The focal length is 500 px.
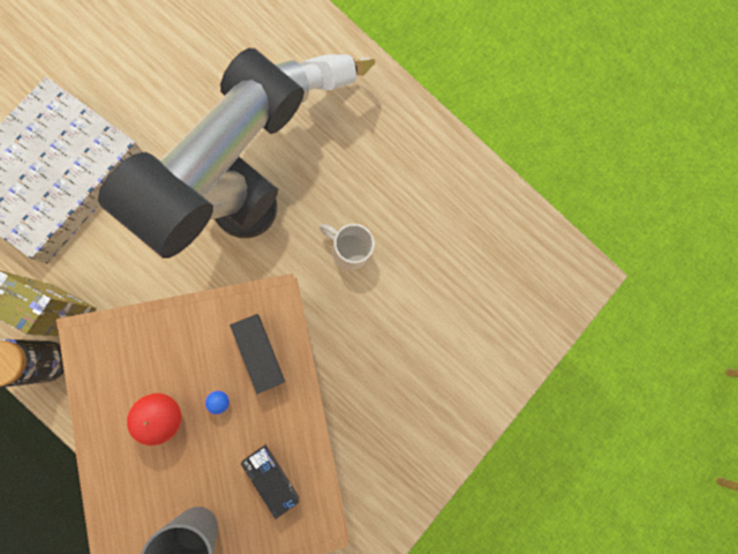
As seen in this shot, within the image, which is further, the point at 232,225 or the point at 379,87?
the point at 379,87

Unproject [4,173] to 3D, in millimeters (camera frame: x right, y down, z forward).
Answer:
(-636, -180, 879)

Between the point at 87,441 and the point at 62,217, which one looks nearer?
the point at 87,441

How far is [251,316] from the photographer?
65.1 cm

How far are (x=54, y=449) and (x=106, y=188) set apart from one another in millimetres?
1011

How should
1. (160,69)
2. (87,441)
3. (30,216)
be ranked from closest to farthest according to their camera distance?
(87,441) < (30,216) < (160,69)

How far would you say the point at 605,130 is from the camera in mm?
1905

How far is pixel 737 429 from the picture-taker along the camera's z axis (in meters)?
1.797

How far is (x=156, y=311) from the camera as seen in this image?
66.8cm

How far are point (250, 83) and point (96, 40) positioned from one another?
435mm

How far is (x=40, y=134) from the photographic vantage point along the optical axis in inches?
35.29

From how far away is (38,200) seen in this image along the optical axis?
0.880 m

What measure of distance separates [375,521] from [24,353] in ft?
2.135

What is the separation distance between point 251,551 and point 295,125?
755mm

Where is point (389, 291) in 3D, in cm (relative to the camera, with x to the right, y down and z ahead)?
(4.0, 2.8, 99.3)

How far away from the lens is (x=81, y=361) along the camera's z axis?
648 millimetres

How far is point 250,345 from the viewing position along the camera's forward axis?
2.117 feet
